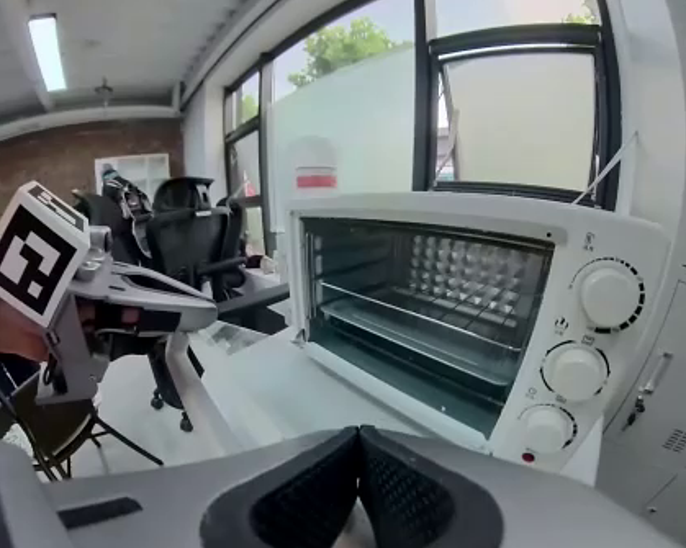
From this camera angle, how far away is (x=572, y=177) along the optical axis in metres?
0.85

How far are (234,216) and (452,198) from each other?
7.182ft

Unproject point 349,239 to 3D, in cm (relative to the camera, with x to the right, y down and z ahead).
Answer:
(1.1, -6.1, 43.6)

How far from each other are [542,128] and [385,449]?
1449 millimetres

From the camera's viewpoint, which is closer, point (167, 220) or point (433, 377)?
point (433, 377)

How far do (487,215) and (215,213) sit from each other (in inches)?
50.73

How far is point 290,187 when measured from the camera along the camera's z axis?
47.61 inches

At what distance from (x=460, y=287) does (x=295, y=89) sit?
2.21m

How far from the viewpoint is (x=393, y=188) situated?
1471 mm

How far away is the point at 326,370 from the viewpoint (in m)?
0.40

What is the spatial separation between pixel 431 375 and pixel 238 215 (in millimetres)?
2171

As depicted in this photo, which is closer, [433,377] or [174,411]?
[433,377]

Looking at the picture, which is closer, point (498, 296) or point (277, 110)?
point (498, 296)

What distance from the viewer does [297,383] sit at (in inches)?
14.53

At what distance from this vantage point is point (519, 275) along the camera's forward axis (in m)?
0.36

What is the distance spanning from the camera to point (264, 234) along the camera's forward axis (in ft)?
8.25

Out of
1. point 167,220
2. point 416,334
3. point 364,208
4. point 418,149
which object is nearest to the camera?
point 364,208

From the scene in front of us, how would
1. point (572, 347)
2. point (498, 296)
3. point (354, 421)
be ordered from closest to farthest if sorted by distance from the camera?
point (572, 347)
point (354, 421)
point (498, 296)

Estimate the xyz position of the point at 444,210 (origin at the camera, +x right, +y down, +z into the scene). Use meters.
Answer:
(0.084, -0.055, 0.197)

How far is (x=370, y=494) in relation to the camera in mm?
80

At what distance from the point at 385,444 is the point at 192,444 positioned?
4.075ft

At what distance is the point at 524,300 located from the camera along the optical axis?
358 millimetres

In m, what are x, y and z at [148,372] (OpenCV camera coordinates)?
(-1.263, 0.587, 1.295)
